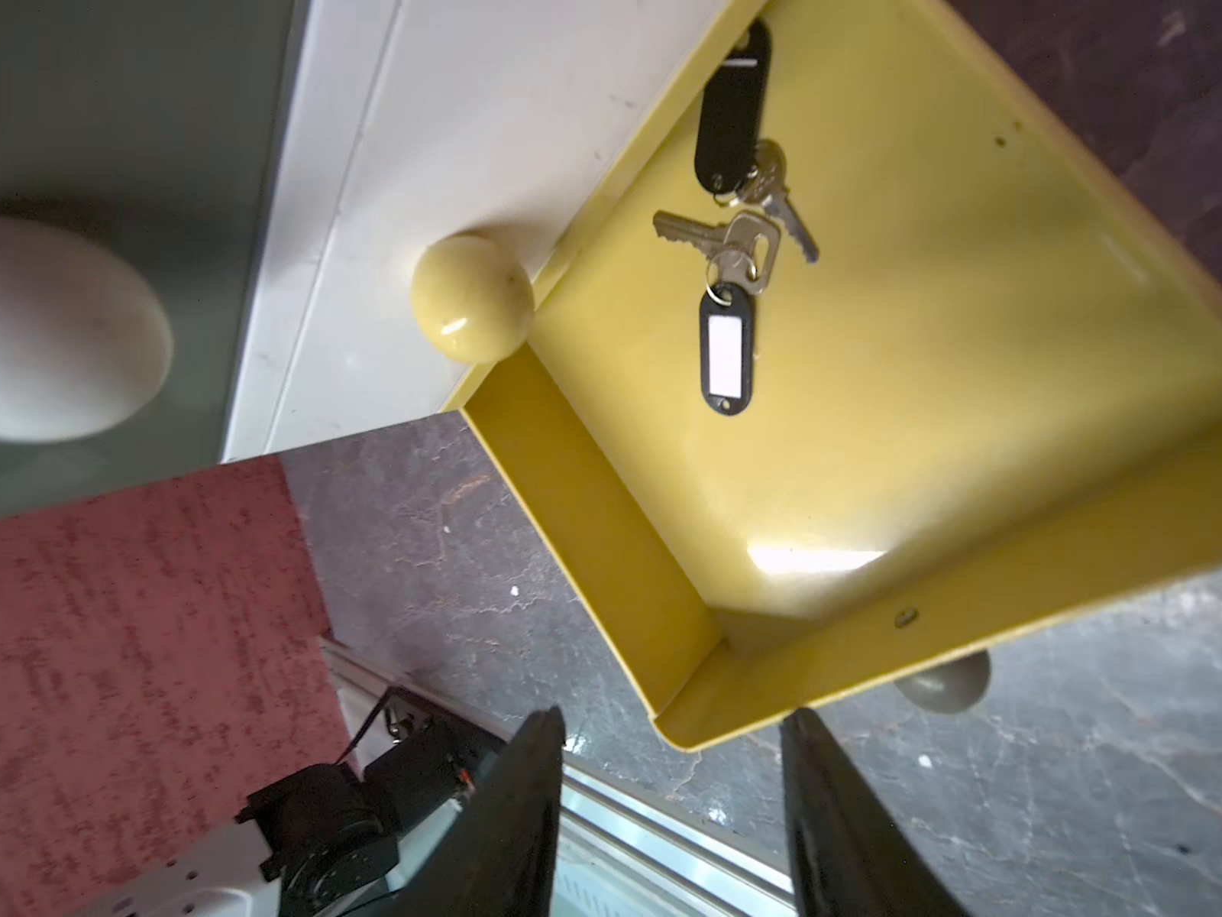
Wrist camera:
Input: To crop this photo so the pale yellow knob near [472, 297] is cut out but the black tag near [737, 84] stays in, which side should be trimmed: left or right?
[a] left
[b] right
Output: [a] left
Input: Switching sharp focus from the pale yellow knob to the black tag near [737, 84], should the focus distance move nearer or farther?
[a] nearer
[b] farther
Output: [b] farther
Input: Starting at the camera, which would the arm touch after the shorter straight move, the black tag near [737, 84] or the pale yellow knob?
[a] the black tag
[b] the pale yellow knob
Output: [b] the pale yellow knob
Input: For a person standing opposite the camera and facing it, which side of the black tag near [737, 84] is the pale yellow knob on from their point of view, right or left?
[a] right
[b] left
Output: [a] right
